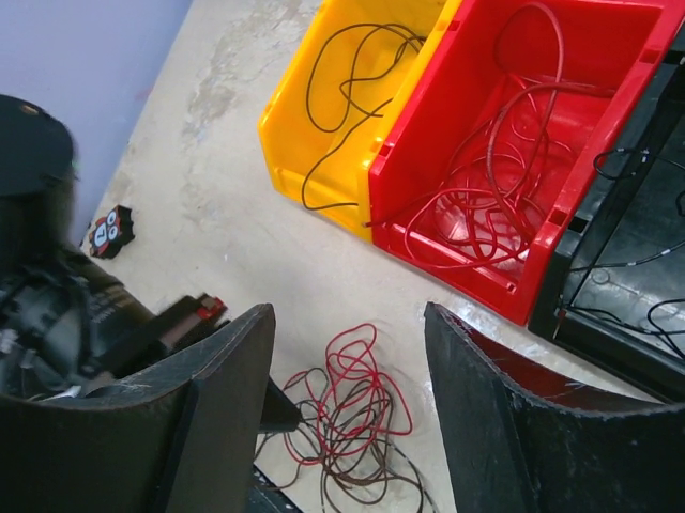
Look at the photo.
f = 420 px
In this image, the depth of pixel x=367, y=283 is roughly 34.3cm.
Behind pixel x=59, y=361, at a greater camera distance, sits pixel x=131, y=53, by 40.8cm.
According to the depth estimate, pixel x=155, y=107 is 57.8cm from the camera.
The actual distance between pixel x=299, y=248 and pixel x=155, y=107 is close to 35.5cm.
